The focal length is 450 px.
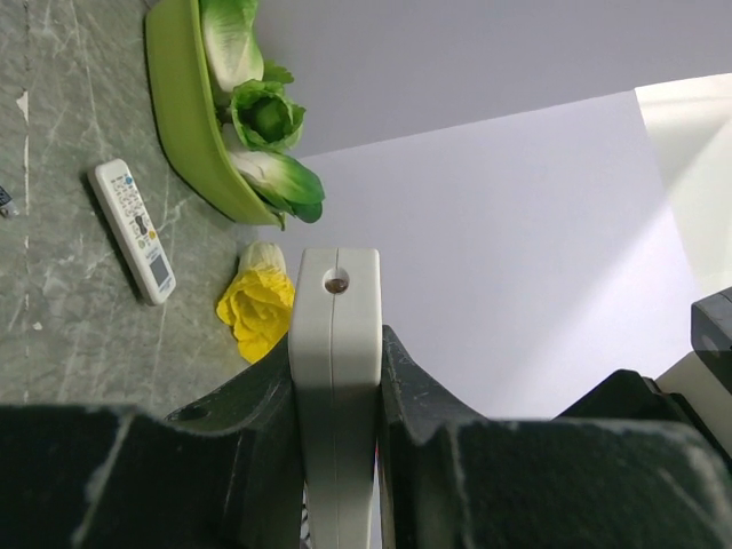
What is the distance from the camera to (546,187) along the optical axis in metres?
0.963

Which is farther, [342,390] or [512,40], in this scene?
[512,40]

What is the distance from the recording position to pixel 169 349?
0.457 metres

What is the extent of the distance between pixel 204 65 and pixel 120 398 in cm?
37.0

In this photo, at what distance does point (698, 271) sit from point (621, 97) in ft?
1.373

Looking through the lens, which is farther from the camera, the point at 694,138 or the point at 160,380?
the point at 694,138

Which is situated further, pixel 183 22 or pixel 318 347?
pixel 183 22

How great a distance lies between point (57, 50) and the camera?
373mm

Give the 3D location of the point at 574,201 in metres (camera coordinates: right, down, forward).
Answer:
(0.450, -0.162, 0.953)

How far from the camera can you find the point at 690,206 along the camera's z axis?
99.8 centimetres

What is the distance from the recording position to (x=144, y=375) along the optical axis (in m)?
0.402

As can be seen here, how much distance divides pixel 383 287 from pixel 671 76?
0.782m

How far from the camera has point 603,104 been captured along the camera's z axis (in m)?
0.990

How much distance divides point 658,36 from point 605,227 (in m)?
0.368

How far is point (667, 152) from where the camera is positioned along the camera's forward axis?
3.351 ft

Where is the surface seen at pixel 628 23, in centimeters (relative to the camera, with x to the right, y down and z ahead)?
(47.6, -45.8, 79.7)

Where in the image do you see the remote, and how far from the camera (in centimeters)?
(334, 303), 10.3 centimeters

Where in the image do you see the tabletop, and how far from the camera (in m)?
[69, 343], 0.315 m

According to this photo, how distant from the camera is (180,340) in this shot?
0.484 metres
